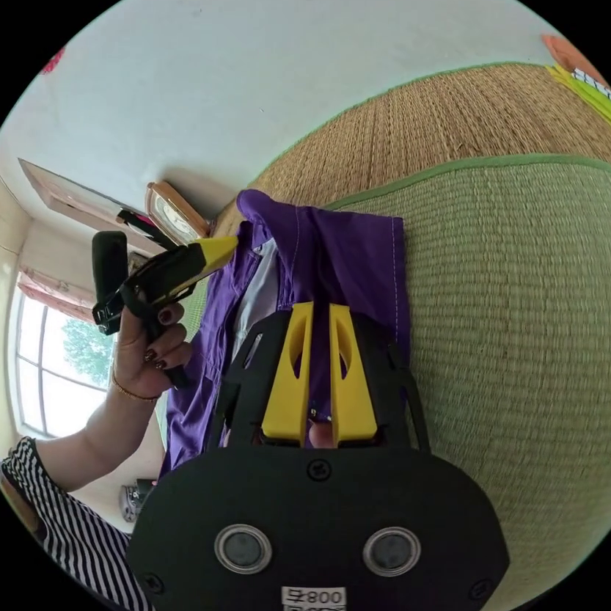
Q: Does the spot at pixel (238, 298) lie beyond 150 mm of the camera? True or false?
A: True
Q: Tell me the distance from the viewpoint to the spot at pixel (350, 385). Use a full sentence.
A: Seen from the camera, the spot at pixel (350, 385) lies at a depth of 72 mm.
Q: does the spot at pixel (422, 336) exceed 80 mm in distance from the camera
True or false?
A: True
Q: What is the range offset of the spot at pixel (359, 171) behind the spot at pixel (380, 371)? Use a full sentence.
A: From the camera, the spot at pixel (359, 171) is more distant than the spot at pixel (380, 371) by 126 mm.
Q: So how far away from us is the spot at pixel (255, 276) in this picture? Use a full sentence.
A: The spot at pixel (255, 276) sits 280 mm from the camera.
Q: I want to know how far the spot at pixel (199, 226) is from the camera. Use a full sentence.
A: The spot at pixel (199, 226) sits 650 mm from the camera.
